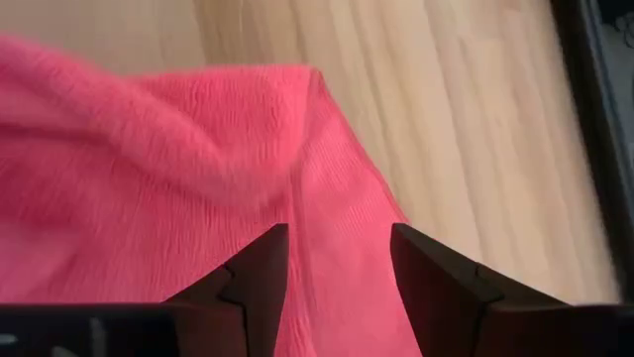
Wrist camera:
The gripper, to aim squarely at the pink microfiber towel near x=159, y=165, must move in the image up.
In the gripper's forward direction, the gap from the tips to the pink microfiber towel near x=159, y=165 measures 1.4 in.
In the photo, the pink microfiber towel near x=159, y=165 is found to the left of the gripper.
